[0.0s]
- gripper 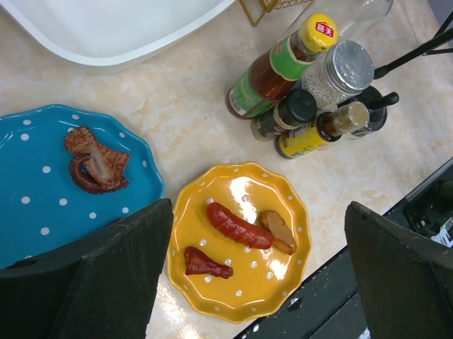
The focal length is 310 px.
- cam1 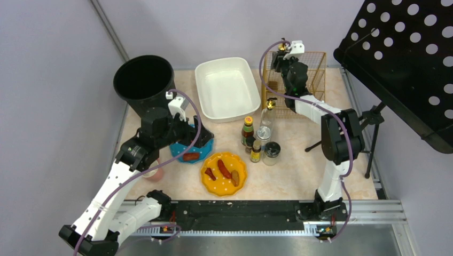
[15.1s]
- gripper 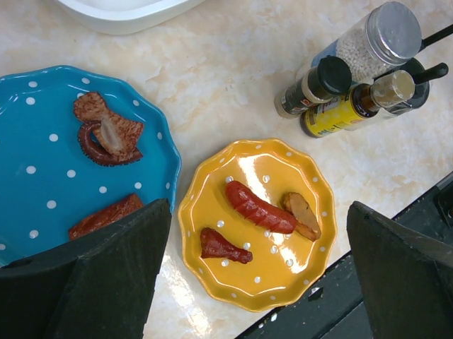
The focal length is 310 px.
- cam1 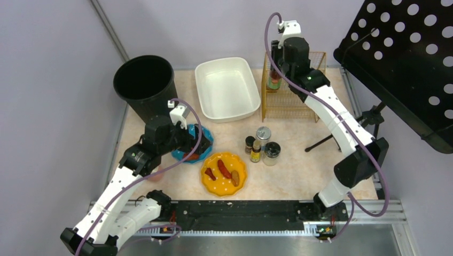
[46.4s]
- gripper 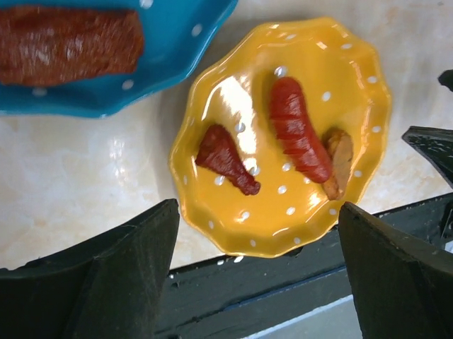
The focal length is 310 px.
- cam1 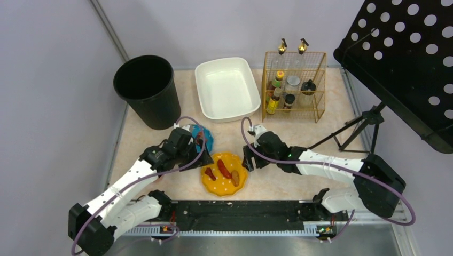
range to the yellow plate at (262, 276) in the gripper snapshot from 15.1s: 36 cm
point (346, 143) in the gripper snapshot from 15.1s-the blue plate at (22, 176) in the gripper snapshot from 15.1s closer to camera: the blue plate at (22, 176) in the gripper snapshot from 15.1s
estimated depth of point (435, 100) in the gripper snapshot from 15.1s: 48 cm
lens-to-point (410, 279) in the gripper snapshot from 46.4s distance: 7 cm
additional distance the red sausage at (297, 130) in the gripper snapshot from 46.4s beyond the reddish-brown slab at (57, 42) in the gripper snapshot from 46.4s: 6 cm
